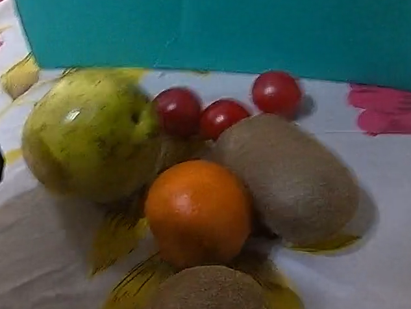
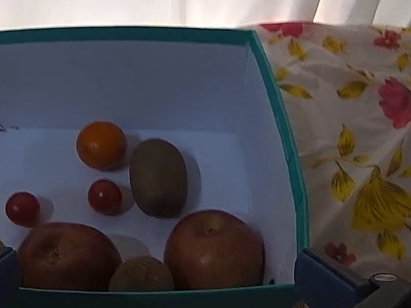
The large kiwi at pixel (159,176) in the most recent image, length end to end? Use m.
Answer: 0.064
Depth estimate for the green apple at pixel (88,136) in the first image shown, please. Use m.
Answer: 0.181
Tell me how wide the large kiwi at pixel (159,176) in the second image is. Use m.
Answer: 0.044
